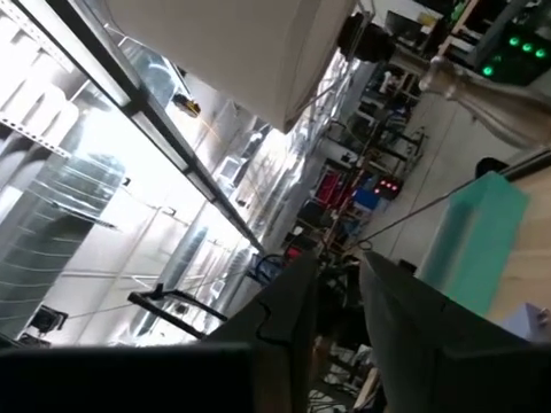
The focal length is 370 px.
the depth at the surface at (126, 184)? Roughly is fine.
349 centimetres
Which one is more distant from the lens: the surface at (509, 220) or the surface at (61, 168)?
the surface at (61, 168)
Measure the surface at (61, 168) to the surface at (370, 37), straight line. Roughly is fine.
264 centimetres
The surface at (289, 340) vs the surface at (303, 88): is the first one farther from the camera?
no
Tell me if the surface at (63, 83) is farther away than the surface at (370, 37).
yes
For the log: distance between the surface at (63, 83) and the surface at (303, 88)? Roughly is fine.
236 centimetres
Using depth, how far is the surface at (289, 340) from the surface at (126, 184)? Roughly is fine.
368 centimetres
